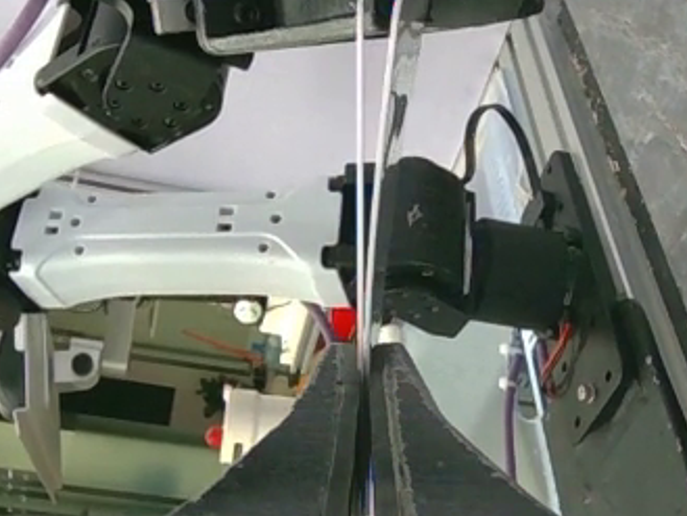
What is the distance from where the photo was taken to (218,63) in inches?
13.31

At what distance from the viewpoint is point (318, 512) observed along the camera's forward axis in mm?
79

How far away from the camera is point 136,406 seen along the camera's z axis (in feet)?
15.294

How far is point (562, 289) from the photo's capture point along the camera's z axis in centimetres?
52.3

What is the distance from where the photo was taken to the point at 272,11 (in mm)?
212

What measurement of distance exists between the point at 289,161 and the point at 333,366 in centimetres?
73.9

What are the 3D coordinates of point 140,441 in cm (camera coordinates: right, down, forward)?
(-102.6, 93.5, 463.1)

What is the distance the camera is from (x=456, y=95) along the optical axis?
832 millimetres

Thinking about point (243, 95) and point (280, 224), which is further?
point (243, 95)

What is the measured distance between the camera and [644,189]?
49.3cm

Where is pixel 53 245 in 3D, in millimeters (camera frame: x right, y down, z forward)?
(-163, -7, 514)

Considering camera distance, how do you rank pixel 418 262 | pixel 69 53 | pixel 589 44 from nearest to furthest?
pixel 69 53
pixel 418 262
pixel 589 44

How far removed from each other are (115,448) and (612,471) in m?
4.446

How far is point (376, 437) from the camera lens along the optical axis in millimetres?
102

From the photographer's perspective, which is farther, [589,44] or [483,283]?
[589,44]

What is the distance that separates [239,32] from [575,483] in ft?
1.216

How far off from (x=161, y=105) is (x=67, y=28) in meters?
0.050
